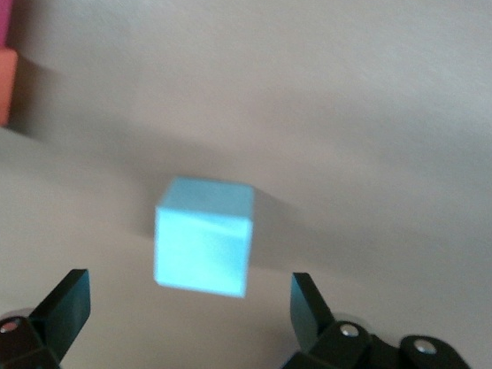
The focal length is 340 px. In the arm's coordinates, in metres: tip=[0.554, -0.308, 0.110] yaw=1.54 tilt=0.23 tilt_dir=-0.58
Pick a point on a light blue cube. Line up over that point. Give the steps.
Light blue cube: at (204, 216)
Going straight down, the gripper lands at: (207, 231)
Gap right in the picture: about -0.002 m
Gap up in the picture: about 0.011 m
Picture right, in the arm's axes = (cos(yaw), sin(yaw)) = (cos(1.54), sin(1.54)) = (0.031, 1.000)
Picture up, in the arm's axes = (-sin(yaw), cos(yaw)) = (-1.000, 0.031)
Move = gap right * picture right + gap up * picture up = -0.002 * (0.031, 1.000) + 0.011 * (-1.000, 0.031) = (-0.011, -0.002) m
Goal = tip + move = (0.554, -0.308) + (-0.011, -0.002) = (0.543, -0.310) m
Distance to move = sqrt((-0.011)^2 + (-0.002)^2) = 0.011 m
Lined up to begin with (within 0.02 m)? 0.011 < 0.02, so yes
